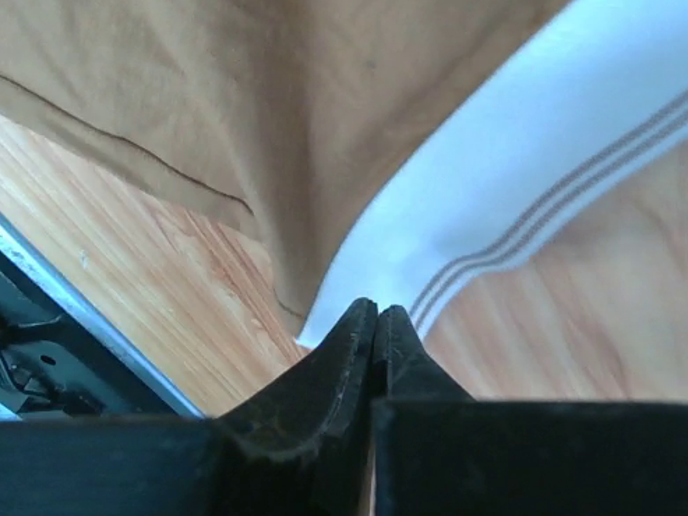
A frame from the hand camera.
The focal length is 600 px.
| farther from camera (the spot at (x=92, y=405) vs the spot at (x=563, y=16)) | the spot at (x=92, y=405) |
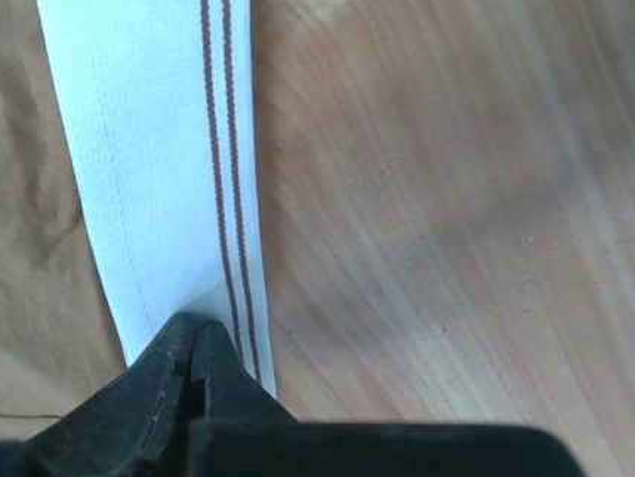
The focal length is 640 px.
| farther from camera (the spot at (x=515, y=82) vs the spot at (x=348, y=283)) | the spot at (x=348, y=283) |
